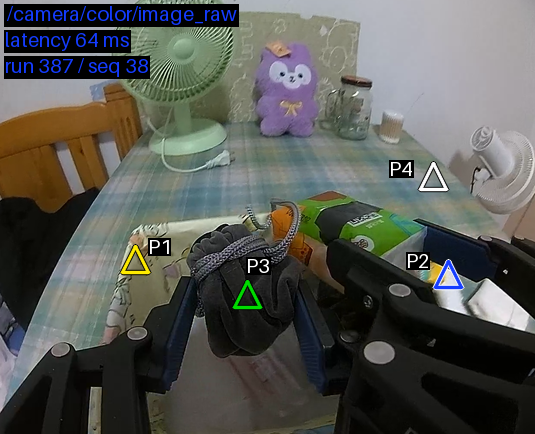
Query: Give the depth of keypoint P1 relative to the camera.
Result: I'd estimate 16.5 cm.
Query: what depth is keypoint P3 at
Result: I'd estimate 10.5 cm.
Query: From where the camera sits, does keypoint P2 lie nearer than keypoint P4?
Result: yes
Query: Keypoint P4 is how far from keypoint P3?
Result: Just about 51.3 cm.
